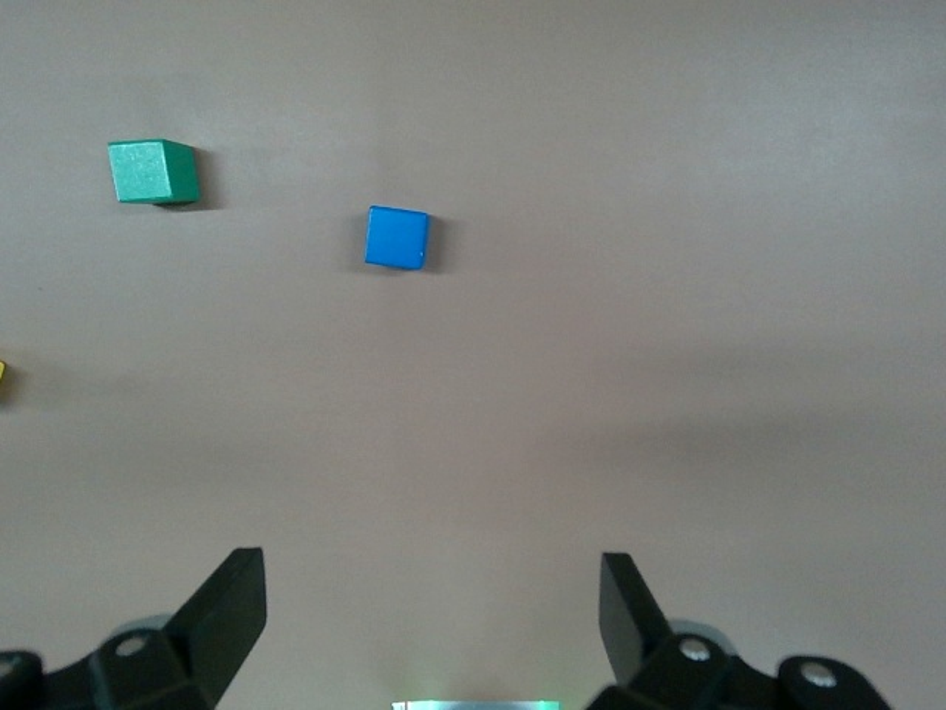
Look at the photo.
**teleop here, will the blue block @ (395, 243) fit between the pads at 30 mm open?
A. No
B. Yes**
A. No

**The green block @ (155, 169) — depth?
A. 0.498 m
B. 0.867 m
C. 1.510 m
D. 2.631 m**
A. 0.498 m

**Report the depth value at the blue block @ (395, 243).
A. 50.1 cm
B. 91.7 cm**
A. 50.1 cm

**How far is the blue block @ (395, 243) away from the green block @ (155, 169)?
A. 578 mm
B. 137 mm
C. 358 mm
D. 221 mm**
D. 221 mm

